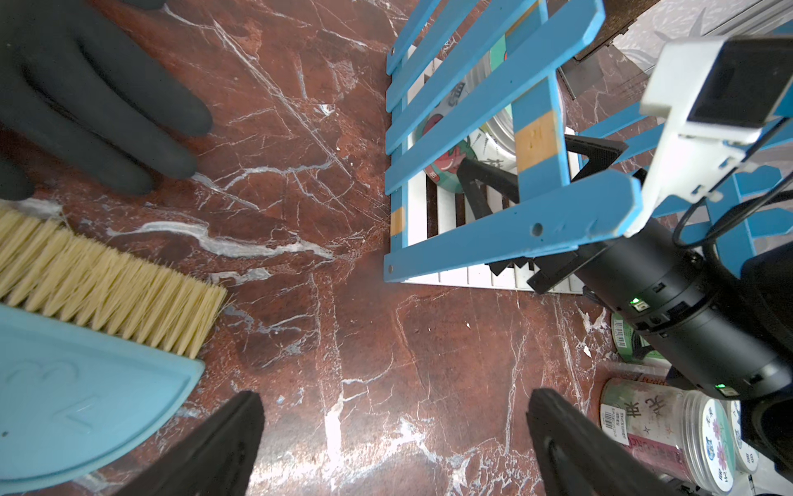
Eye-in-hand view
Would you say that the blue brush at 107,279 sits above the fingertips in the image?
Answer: Yes.
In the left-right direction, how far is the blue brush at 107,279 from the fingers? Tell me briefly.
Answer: Roughly 0.148m left for the blue brush at 107,279.
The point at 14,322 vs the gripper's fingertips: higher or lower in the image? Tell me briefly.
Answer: In the image, the point at 14,322 appears higher than the gripper's fingertips.
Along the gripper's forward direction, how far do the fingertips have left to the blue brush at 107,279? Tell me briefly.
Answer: Around 0.058m forward.
